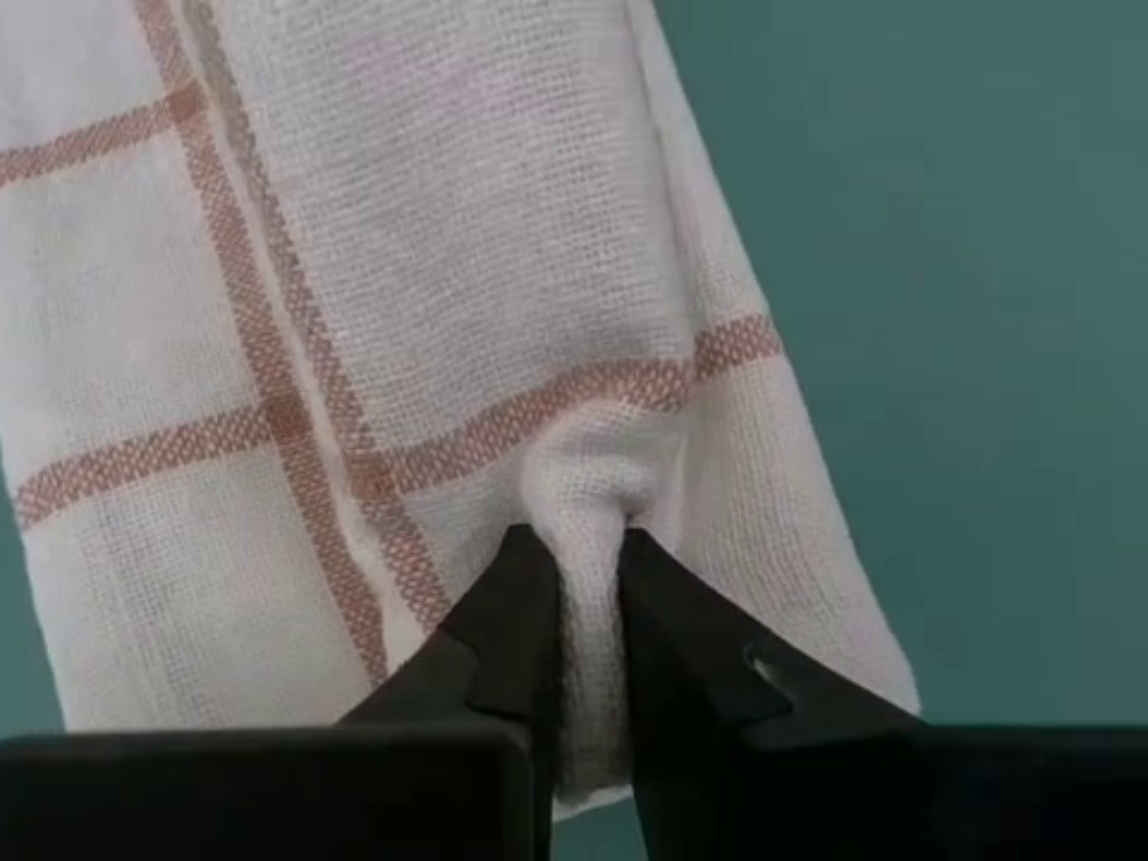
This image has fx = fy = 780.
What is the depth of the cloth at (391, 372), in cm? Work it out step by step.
Physical span: about 12.1 cm
Opposite edges: (2, 449), (761, 301)
Span in pixels = sqrt((761 - 2)^2 + (449 - 301)^2) = 773 px
Distance from the camera = focal length * physical span / span in pixels = 780 * 12.1 / 773 = 12.2 cm
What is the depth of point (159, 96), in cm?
12.9
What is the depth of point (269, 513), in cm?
12.2
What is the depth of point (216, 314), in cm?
12.5
